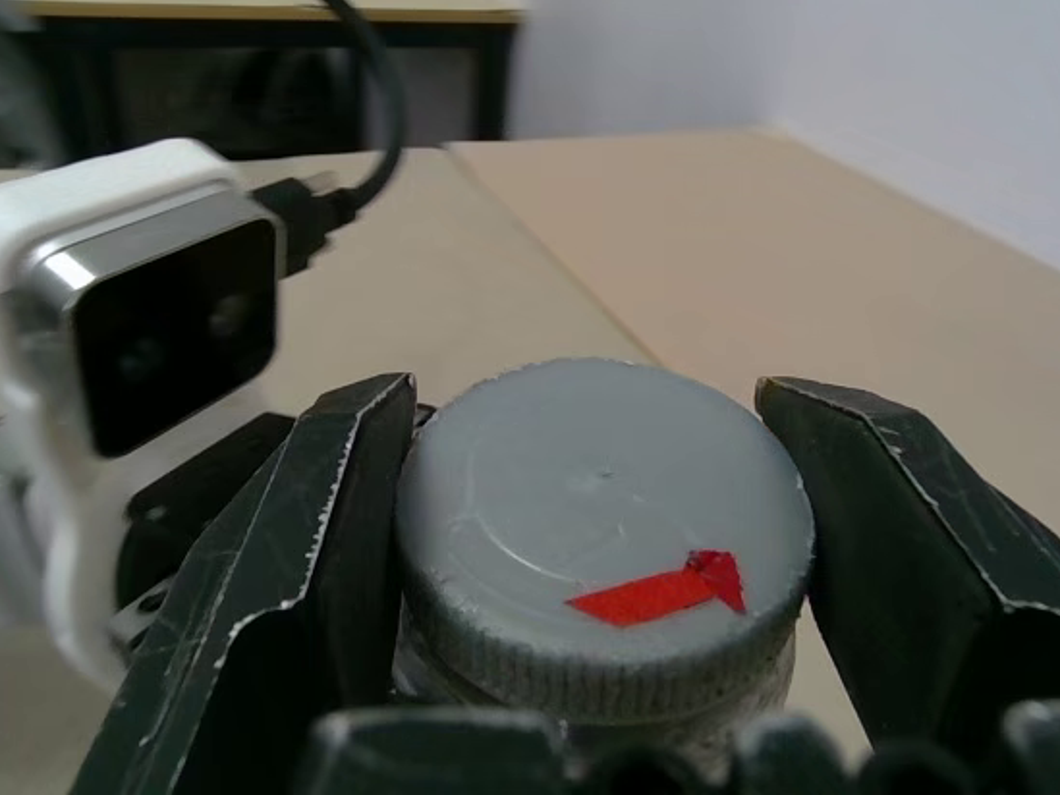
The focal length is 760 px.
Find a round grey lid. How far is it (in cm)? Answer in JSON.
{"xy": [599, 494], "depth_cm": 7.8}
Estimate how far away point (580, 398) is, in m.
0.092
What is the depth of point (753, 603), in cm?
6.9
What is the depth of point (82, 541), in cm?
12.5
